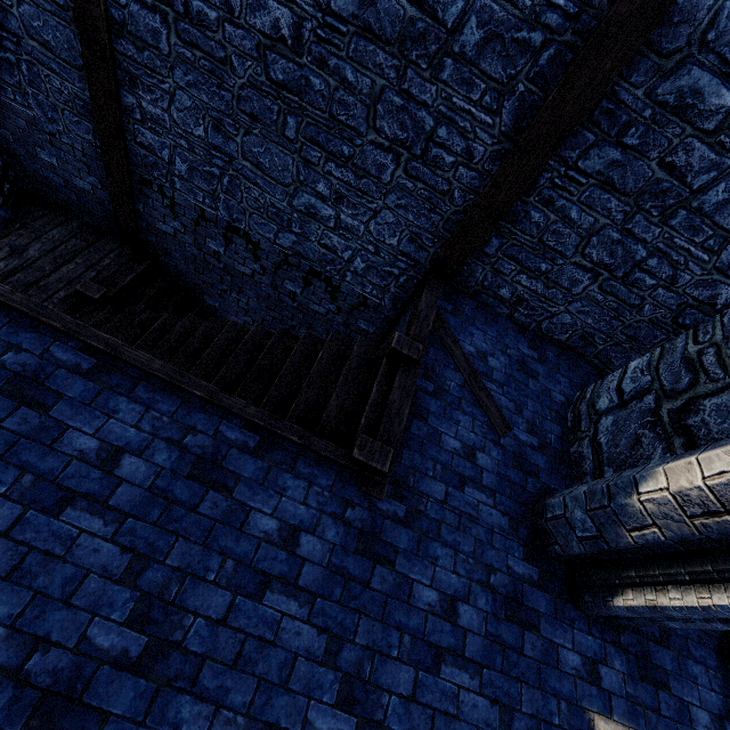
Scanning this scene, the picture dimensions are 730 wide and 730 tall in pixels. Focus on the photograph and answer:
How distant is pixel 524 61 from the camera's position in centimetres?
349

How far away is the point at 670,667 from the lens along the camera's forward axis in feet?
11.8

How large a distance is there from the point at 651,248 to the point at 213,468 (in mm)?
5357

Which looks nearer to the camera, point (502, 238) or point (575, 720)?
point (575, 720)

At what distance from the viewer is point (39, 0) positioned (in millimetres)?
4359

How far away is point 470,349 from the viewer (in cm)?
495

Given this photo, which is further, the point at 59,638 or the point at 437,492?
the point at 437,492

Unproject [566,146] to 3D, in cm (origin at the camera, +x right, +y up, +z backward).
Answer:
(214, 232, -388)

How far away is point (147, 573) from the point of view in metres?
2.49

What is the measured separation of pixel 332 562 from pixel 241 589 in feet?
2.31

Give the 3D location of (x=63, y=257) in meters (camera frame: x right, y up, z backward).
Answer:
(-5.26, 1.88, -6.36)

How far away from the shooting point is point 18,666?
2.07 m

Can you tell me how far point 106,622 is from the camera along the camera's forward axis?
2293mm

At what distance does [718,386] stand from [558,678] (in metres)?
2.96

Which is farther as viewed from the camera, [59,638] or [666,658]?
[666,658]

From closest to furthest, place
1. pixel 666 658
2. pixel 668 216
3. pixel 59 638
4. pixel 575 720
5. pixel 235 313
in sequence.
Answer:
pixel 59 638, pixel 575 720, pixel 666 658, pixel 668 216, pixel 235 313

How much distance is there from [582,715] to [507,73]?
585 centimetres

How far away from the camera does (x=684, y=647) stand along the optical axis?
3771 mm

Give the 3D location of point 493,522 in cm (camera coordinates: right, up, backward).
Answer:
(130, -160, -369)

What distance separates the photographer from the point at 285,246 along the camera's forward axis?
5.96 meters

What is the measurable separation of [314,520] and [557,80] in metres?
4.68

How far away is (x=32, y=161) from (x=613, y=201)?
8.88 metres

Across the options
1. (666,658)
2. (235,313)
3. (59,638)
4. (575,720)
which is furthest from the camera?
(235,313)
